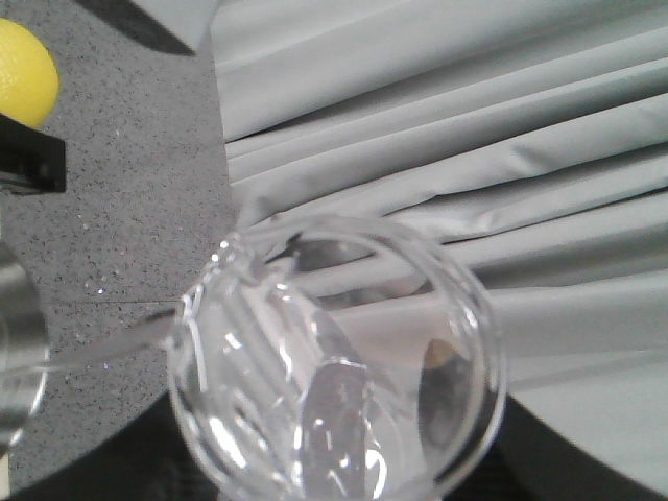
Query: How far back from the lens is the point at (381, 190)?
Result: roughly 0.573 m
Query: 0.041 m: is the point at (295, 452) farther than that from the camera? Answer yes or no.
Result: yes
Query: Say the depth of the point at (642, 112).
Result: roughly 0.502 m
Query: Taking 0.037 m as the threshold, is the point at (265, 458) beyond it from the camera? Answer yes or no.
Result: yes
